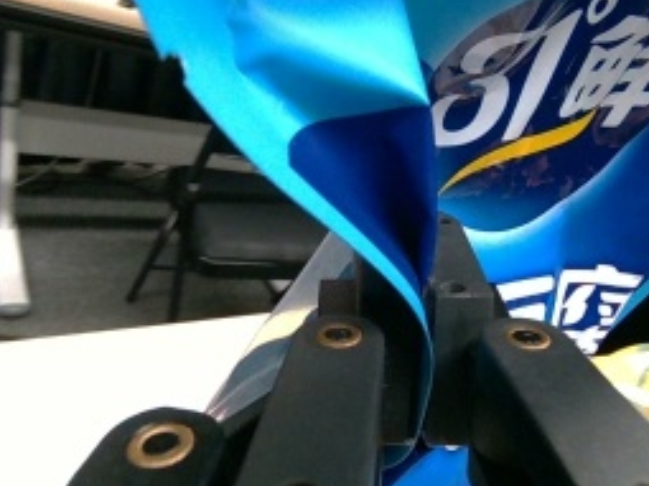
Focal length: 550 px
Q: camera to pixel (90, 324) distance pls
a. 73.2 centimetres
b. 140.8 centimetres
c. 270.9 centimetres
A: b
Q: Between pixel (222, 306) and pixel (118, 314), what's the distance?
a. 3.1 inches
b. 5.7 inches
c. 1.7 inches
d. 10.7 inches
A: d
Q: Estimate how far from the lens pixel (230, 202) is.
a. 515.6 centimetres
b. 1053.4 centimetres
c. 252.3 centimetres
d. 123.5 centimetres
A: d
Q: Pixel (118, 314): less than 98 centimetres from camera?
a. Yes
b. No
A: b
